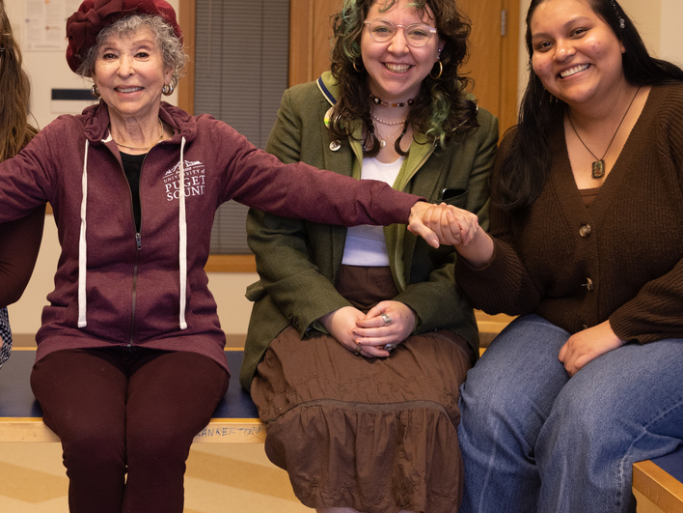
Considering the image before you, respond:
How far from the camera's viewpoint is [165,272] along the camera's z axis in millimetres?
2056

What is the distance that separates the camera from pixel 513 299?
2.18 m

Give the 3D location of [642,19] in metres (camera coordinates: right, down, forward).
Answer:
(1.16, -0.92, 4.58)

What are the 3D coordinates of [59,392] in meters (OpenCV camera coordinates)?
(-0.47, 0.23, 1.90)

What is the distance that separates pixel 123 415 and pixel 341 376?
0.38 m

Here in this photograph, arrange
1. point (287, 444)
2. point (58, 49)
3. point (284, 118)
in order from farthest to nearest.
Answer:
point (58, 49), point (284, 118), point (287, 444)

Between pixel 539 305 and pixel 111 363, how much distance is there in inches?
32.3

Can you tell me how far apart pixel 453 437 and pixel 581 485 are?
0.22 meters

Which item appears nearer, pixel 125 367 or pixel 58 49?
pixel 125 367

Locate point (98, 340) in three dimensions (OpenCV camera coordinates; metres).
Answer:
(-0.44, 0.15, 2.04)

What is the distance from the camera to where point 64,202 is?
2.06 m

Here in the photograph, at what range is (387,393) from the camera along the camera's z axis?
6.48 ft

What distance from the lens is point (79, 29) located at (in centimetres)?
202

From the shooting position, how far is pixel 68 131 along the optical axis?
2.08 metres

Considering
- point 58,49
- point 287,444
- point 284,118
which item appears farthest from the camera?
point 58,49

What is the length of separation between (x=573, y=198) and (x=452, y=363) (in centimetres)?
38

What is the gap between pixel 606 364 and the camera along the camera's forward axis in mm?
1983

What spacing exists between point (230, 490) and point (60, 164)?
172cm

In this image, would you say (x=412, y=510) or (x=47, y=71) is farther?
(x=47, y=71)

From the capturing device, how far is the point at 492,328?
3.05 meters

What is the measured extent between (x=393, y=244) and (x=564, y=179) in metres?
0.34

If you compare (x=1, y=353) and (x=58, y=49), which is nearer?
(x=1, y=353)

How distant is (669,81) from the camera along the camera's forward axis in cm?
219
